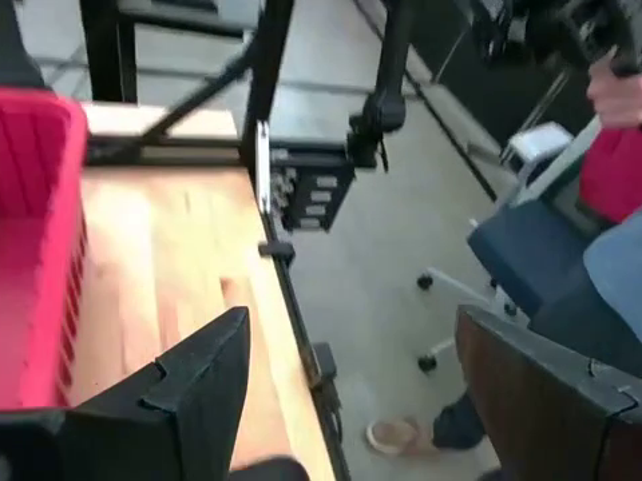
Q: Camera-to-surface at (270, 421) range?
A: 55.7 cm.
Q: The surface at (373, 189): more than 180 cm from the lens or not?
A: Yes
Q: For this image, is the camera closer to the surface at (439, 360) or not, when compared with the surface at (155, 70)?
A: Yes
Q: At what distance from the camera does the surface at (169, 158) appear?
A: Maybe 77.7 cm.
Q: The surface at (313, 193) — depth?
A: Close to 94.3 cm.
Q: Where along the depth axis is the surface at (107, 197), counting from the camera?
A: The surface at (107, 197) sits about 70.7 cm away.
